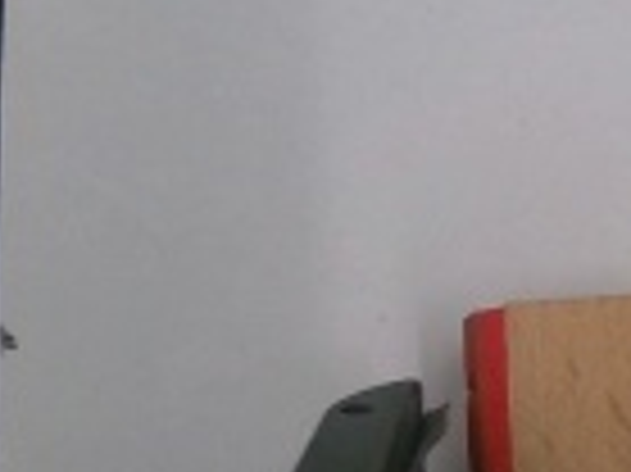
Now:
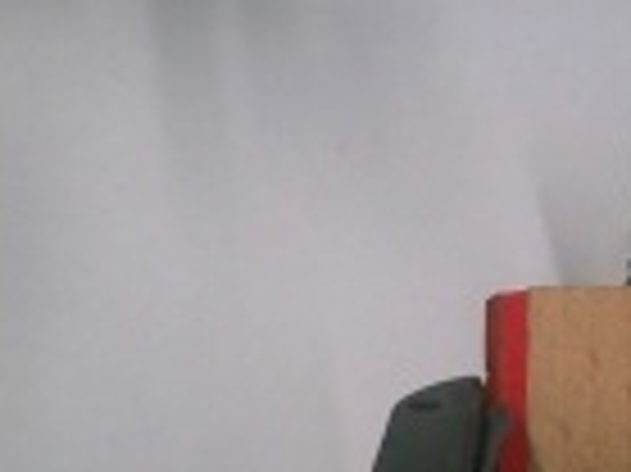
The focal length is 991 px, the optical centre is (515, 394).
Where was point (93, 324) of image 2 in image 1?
out of view
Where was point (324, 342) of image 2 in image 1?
out of view
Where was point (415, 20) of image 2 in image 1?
out of view
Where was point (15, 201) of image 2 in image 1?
out of view
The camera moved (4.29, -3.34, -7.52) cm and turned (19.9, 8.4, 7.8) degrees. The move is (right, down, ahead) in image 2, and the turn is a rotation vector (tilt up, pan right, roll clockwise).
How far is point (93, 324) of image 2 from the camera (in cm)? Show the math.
Match in image 1: out of view, so can't triangulate
Depth ≈ 22.9 cm
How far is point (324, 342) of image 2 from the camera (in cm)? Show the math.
Match in image 1: out of view, so can't triangulate
Depth ≈ 22.9 cm
